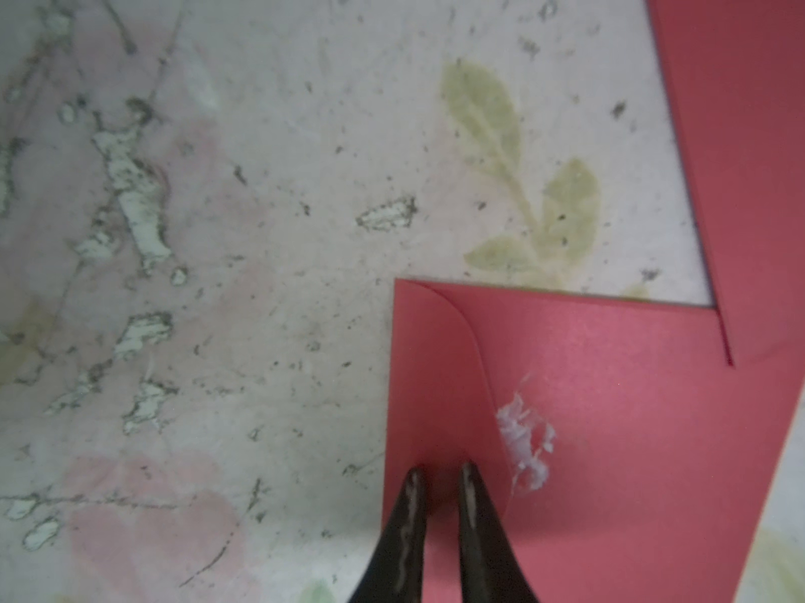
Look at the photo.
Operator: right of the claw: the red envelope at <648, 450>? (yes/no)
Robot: Yes
